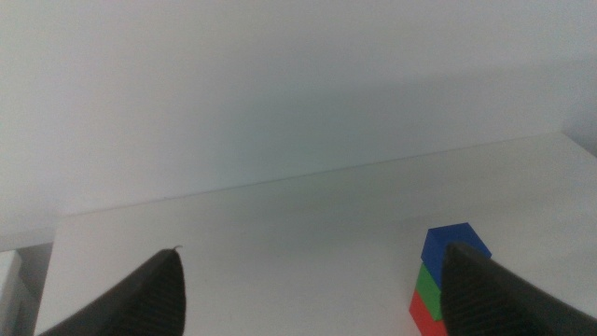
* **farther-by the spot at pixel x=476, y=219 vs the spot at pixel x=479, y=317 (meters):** 0.599
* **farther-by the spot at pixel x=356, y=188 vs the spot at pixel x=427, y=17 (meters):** 0.110
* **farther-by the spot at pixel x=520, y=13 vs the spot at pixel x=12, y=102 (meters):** 0.128
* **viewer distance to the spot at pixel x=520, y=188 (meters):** 0.751
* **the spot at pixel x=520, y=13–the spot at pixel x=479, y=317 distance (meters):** 0.734
